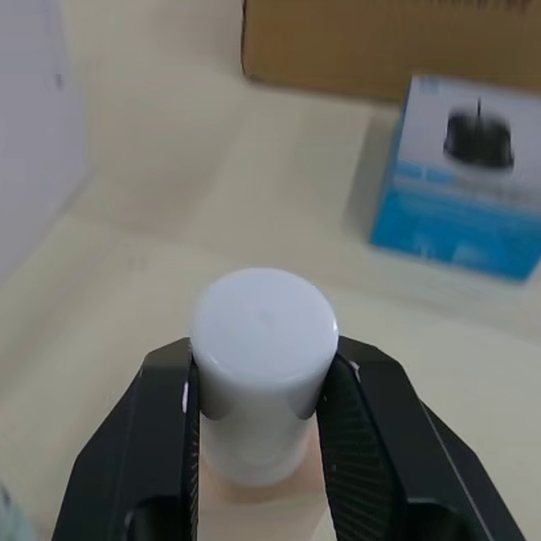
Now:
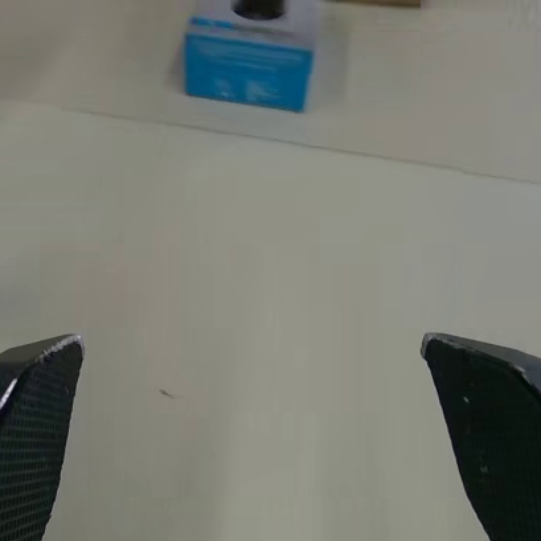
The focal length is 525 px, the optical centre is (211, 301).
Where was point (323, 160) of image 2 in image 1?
out of view
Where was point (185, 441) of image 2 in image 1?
out of view
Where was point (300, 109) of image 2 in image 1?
[522, 279]
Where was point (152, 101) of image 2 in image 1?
[329, 253]
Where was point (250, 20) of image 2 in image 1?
[470, 169]
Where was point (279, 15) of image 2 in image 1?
[507, 163]
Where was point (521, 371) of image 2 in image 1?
on the gripper
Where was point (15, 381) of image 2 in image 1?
on the gripper
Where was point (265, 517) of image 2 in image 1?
out of view
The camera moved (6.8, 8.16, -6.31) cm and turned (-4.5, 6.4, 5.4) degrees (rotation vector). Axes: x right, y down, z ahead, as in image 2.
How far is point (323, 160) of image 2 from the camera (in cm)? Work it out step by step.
Match in image 1: out of view, so can't triangulate
Estimated depth ≈ 32.4 cm
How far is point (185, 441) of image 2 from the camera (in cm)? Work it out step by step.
Match in image 1: out of view, so can't triangulate
Estimated depth ≈ 22.1 cm
